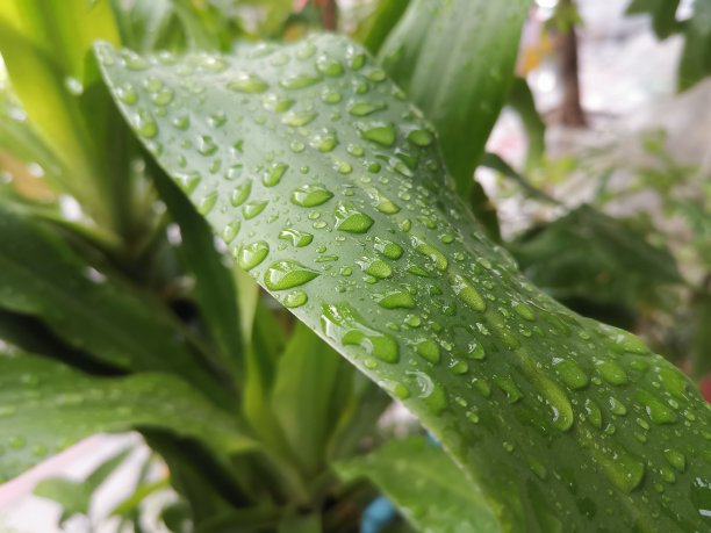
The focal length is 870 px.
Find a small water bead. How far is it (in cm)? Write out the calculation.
Location: (357, 332)
Edges: (322, 311), (399, 357)
Size in pixels = sqrt((399 - 322)^2 + (357 - 311)^2) = 90 px
Actual size ≈ 1.1 cm
Distance from the camera = focal length * actual size / size in pixels = 870 * 1.1 / 90 = 10.6 cm
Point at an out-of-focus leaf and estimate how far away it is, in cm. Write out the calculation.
Location: (208, 278)
Edges: (157, 168), (241, 377)
Size in pixels = sqrt((241 - 157)^2 + (377 - 168)^2) = 225 px
Actual size ≈ 6.0 cm
Distance from the camera = focal length * actual size / size in pixels = 870 * 6.0 / 225 = 23.2 cm
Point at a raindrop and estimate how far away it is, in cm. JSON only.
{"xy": [287, 275], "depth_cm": 11.6}
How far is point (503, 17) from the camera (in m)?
0.18
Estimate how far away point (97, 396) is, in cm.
18.4
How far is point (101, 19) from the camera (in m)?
0.22
